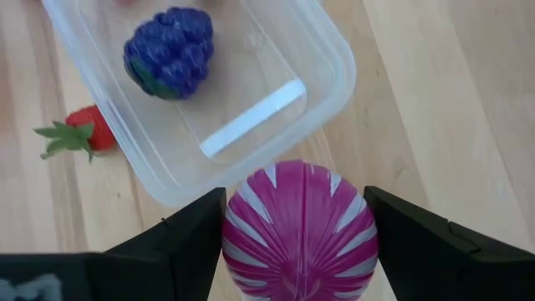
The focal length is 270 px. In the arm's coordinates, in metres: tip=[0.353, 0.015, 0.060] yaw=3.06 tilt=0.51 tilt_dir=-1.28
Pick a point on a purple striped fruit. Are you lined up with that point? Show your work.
Purple striped fruit: pixel (301, 218)
Going straight down, the gripper lands at: (295, 197)
Error right in the picture ~ 0.004 m
Error up in the picture ~ -0.005 m
Picture right, in the arm's axes = (cos(yaw), sin(yaw)) = (cos(3.06), sin(3.06)) = (-0.997, 0.082)
Picture up, in the arm's axes = (-sin(yaw), cos(yaw)) = (-0.082, -0.997)
Move = error right * picture right + error up * picture up = 0.004 * (-0.997, 0.082) + (-0.005) * (-0.082, -0.997) = (-0.004, 0.005) m
Goal = tip + move = (0.353, 0.015) + (-0.004, 0.005) = (0.349, 0.020) m
Length of the move = sqrt((-0.004)**2 + 0.005**2) = 0.006 m
Lined up (within 0.02 m)? 0.006 < 0.02, so yes
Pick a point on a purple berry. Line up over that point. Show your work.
Purple berry: pixel (171, 52)
Going straight down, the gripper lands at: (295, 197)
Error right in the picture ~ -0.072 m
Error up in the picture ~ 0.078 m
Picture right, in the arm's axes = (cos(yaw), sin(yaw)) = (cos(3.06), sin(3.06)) = (-0.997, 0.082)
Picture up, in the arm's axes = (-sin(yaw), cos(yaw)) = (-0.082, -0.997)
Move = error right * picture right + error up * picture up = -0.072 * (-0.997, 0.082) + 0.078 * (-0.082, -0.997) = (0.065, -0.084) m
Goal = tip + move = (0.353, 0.015) + (0.065, -0.084) = (0.418, -0.069) m
Length of the move = sqrt(0.065**2 + (-0.084)**2) = 0.106 m
Lined up before the move (within 0.02 m)? 0.106 >= 0.02, so no
